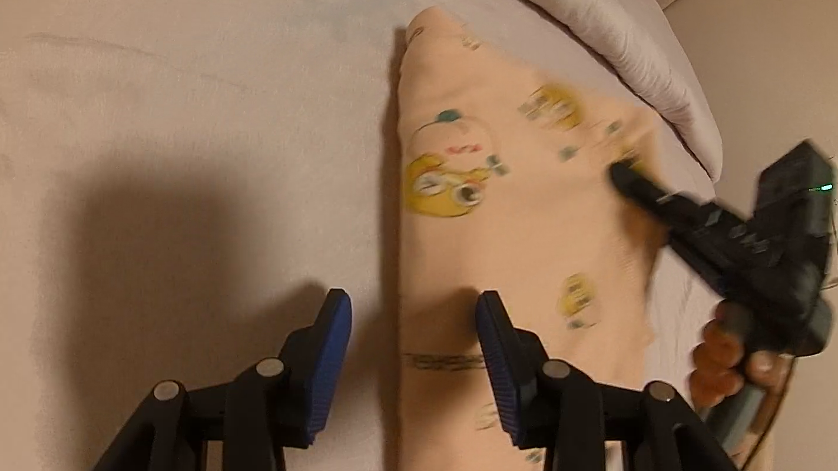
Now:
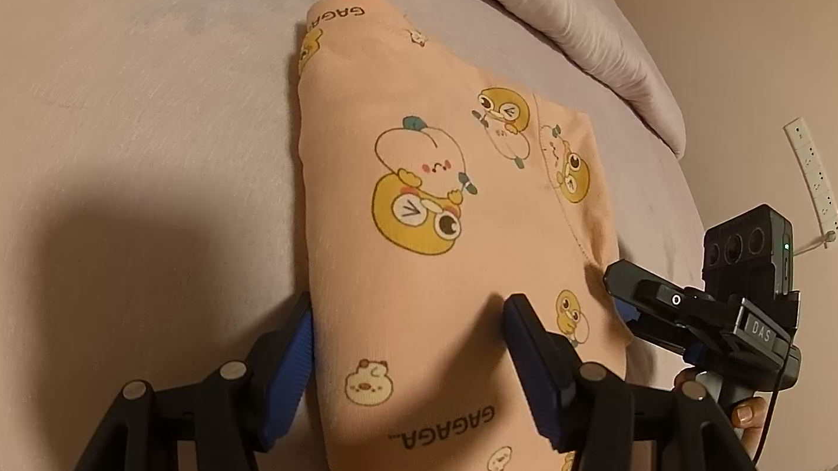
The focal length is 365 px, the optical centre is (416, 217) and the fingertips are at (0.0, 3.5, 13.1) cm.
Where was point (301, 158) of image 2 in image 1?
[400, 142]
